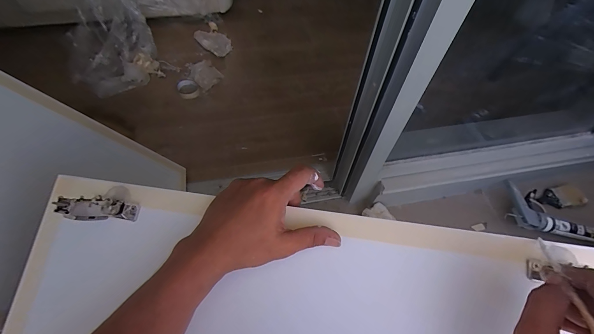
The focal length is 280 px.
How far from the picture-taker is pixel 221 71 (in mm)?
1100

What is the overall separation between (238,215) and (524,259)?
300mm

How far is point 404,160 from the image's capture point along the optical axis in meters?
0.78

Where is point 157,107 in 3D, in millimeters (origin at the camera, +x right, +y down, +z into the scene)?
(-492, -211, 1002)

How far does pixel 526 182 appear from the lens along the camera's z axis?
906 mm

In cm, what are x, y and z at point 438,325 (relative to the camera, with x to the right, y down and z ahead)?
(14.5, 16.2, 29.0)

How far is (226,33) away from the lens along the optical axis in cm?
122.2

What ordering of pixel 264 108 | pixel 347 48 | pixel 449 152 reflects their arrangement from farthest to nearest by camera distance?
pixel 347 48 → pixel 264 108 → pixel 449 152

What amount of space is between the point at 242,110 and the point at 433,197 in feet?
2.41

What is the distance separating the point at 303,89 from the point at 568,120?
84.9cm

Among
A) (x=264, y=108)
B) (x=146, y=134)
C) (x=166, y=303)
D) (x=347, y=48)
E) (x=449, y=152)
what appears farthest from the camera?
(x=347, y=48)

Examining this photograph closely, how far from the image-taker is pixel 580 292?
0.23 m

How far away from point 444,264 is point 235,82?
0.98m

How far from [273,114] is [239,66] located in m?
0.25

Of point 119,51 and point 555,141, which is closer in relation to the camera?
point 555,141

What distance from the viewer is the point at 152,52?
41.81 inches

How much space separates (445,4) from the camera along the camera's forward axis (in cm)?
38.4

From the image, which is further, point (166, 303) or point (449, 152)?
point (449, 152)

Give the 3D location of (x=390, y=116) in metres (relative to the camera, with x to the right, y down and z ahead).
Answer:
(0.187, -0.101, 0.569)

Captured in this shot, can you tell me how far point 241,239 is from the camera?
270 mm

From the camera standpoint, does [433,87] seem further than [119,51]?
Yes

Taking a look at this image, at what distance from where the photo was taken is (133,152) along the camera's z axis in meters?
0.75

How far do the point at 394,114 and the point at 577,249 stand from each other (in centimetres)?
34.5
